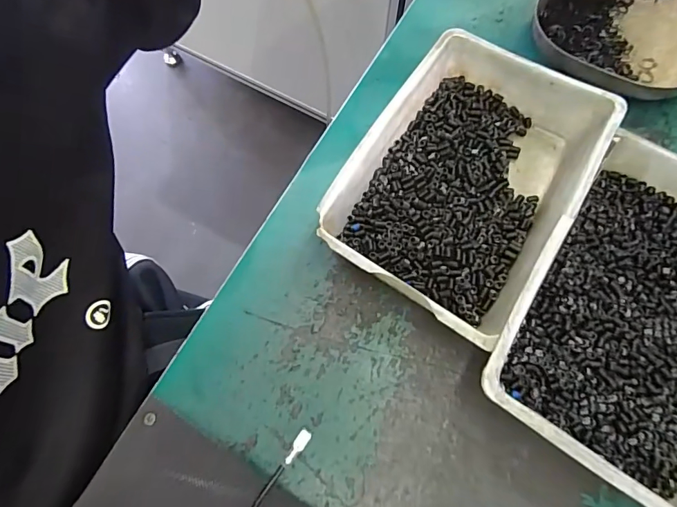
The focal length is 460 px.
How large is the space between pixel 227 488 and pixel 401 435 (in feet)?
0.37

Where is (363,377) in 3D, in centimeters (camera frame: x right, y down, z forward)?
(1.6, 8.1, 31.6)

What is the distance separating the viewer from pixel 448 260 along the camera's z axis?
0.32 meters

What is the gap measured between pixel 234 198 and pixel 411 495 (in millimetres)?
937

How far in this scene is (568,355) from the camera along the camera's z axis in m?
0.30

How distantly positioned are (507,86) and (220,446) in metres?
0.33

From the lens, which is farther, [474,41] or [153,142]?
[153,142]

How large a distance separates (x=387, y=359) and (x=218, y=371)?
0.12 m

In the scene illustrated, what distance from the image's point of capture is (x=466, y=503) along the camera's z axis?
29.5cm

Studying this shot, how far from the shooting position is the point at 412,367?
12.52 inches

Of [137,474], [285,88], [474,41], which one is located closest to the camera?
[137,474]

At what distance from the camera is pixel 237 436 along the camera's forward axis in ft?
1.01

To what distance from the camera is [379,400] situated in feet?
1.02

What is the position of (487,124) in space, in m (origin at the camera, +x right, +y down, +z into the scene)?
(0.117, -0.103, 0.356)

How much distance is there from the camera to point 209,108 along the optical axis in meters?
1.20

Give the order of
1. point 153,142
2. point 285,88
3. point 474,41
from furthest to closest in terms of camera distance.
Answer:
point 153,142, point 285,88, point 474,41

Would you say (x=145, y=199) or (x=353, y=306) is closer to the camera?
(x=353, y=306)

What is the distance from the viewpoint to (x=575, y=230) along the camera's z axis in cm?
31.1

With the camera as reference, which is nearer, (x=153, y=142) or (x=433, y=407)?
(x=433, y=407)

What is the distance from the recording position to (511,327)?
0.27m

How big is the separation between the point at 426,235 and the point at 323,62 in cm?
71.5

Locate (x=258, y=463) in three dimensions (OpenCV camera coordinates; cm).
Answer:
(-5.2, 13.2, 30.2)

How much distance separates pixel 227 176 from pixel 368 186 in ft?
2.88
